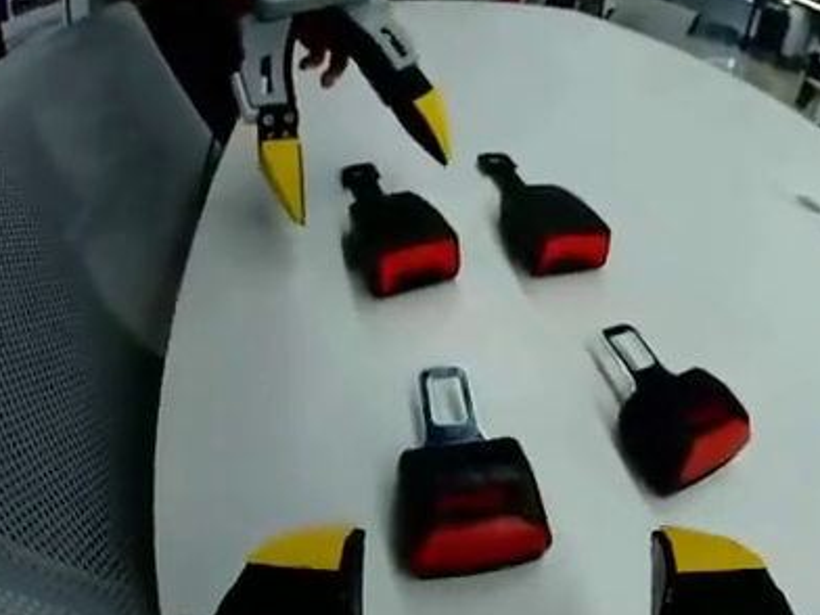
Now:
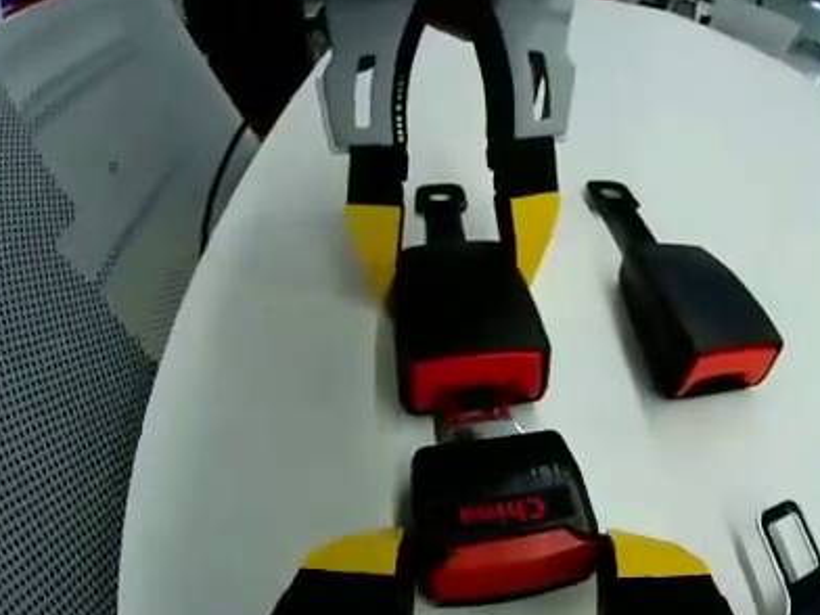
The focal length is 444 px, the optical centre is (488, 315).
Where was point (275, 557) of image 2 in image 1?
[283, 388]
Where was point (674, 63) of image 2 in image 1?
[565, 58]
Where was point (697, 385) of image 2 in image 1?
[553, 264]
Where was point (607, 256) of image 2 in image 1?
[492, 199]
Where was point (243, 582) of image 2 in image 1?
[261, 409]
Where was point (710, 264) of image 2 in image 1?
[561, 193]
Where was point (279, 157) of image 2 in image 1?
[243, 157]
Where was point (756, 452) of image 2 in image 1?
[605, 307]
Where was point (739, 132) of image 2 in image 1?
[614, 110]
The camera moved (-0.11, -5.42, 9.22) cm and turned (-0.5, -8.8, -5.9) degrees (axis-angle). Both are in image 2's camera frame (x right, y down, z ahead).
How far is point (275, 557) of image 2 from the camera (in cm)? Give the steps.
Same point in image 1: (283, 388)
Lens distortion: too large to triangulate
Depth by eye ≈ 11.7 cm
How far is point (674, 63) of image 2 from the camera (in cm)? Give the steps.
Same point in image 1: (565, 58)
Lens distortion: too large to triangulate
Depth by eye ≈ 59.0 cm
